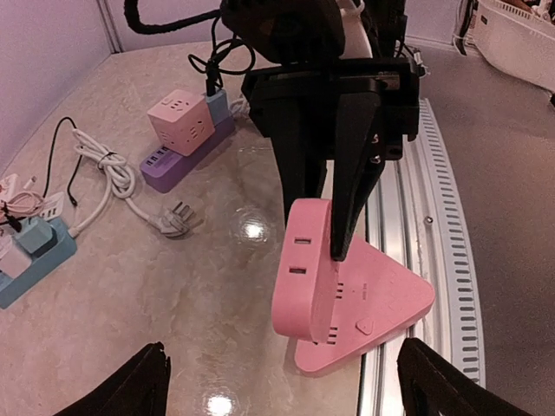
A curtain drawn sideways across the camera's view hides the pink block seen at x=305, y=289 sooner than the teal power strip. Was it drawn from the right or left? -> Right.
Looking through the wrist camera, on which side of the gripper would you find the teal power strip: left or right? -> Left.
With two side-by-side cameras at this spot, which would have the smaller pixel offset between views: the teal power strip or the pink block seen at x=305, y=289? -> The teal power strip.
